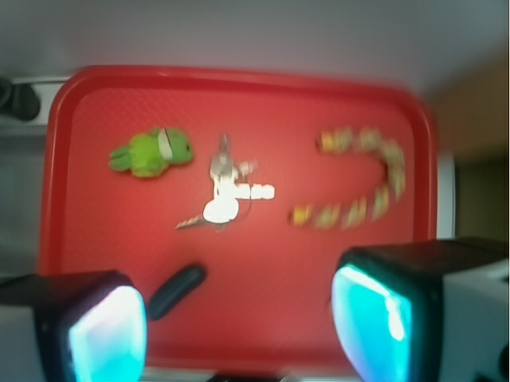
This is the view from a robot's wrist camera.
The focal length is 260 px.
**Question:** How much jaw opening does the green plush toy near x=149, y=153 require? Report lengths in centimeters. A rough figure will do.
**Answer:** 4 cm

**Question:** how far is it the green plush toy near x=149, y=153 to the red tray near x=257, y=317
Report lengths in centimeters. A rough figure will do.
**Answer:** 20 cm

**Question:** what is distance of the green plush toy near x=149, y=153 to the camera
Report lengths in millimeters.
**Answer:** 239 mm

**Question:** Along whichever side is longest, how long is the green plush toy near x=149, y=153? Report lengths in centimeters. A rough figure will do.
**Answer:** 8 cm

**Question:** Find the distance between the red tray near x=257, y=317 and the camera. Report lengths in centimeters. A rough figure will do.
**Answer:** 27 cm

